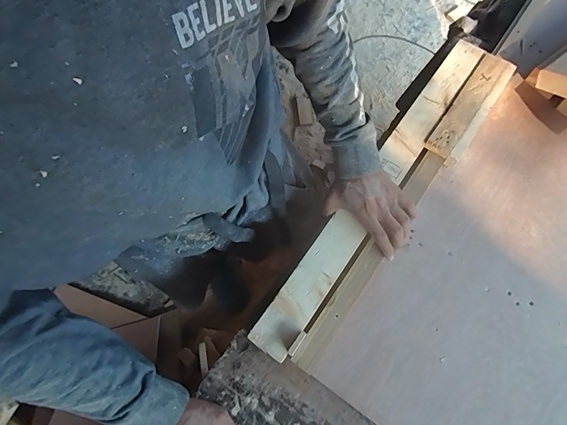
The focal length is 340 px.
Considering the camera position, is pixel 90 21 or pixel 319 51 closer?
pixel 90 21

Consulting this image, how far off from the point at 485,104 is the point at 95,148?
0.633 meters

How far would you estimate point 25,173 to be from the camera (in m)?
0.210

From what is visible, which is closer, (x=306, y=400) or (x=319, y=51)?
(x=319, y=51)

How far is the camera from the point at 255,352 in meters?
0.515

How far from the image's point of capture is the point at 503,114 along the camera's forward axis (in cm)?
62.2

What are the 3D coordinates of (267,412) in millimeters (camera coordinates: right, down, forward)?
(-20, 286, 486)

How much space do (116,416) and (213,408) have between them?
4.56 inches

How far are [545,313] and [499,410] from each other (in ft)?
0.550

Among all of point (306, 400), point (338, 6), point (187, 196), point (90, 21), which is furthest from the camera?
point (306, 400)

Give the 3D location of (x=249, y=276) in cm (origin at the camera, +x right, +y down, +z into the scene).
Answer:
(-13.0, 26.1, 138.9)

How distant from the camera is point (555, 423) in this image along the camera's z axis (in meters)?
0.439

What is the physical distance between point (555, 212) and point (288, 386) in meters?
0.537

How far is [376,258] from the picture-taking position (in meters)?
0.518

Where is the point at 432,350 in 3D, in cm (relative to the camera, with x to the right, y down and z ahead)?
(22.8, 21.1, 48.8)

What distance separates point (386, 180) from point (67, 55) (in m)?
0.441

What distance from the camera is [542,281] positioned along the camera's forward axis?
50.3cm

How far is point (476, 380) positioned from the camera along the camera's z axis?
0.469m

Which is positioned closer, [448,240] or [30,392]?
[30,392]

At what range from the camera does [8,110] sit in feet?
0.602

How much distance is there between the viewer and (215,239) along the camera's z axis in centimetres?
48.3

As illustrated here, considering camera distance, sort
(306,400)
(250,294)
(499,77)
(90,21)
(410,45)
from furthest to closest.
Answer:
(410,45) > (250,294) > (499,77) > (306,400) > (90,21)

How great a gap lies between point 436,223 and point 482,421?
30.0 cm
